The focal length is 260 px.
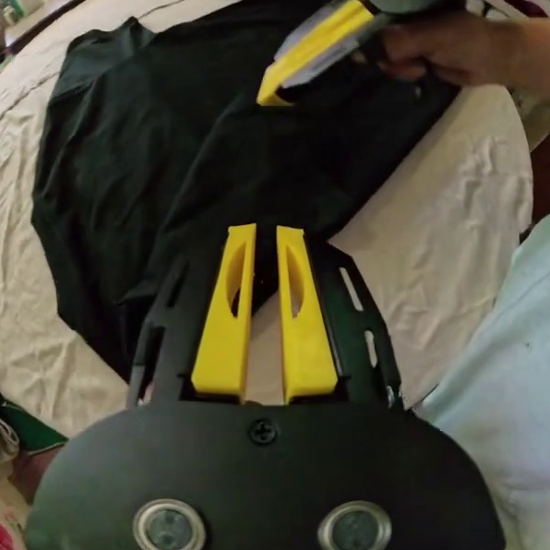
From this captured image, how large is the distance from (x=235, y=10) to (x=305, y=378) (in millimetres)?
523

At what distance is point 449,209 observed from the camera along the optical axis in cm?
22.8

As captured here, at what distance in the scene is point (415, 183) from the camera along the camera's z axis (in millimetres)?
233

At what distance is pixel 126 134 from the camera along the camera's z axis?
0.762 feet

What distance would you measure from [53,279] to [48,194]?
0.324ft

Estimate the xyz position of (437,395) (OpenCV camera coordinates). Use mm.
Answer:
(141, 110, 191)

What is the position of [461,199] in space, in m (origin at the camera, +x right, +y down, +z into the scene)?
(0.204, -0.073, 0.230)

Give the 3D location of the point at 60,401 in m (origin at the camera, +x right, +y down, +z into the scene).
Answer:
(-0.203, 0.134, 0.183)

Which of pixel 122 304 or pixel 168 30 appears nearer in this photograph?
pixel 122 304

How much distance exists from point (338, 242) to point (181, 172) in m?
0.159

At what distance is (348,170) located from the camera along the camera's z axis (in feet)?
0.728

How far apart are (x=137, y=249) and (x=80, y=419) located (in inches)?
6.88

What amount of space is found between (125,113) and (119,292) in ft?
0.717

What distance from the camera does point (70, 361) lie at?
0.192 metres

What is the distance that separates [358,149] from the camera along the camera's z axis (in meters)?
0.228

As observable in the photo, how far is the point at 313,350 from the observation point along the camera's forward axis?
0.075 meters

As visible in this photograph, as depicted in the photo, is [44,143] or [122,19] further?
[122,19]

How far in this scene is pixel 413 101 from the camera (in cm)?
24.5

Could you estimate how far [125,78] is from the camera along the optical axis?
25.3cm

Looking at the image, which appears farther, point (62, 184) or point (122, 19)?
point (122, 19)

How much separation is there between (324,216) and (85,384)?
262 mm
